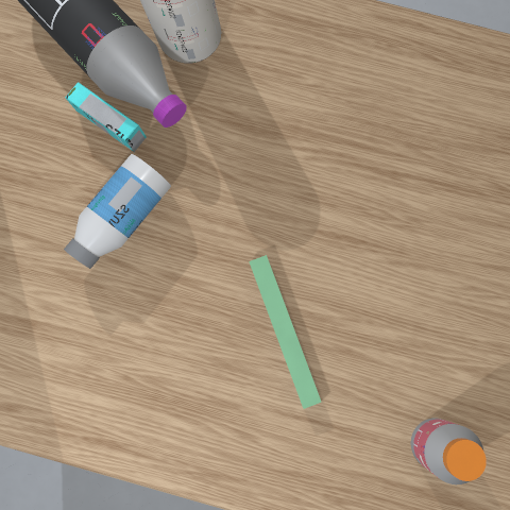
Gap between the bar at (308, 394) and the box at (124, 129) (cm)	16.3
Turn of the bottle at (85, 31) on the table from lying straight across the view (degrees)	48
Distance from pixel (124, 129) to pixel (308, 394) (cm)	30.5
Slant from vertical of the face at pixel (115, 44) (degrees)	88
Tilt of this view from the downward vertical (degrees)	11
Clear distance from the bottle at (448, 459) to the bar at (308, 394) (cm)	8.9
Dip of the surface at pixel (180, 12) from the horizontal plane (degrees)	90
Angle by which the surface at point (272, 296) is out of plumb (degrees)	90
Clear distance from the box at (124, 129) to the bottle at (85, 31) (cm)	0.6
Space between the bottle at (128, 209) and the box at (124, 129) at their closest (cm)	1.3
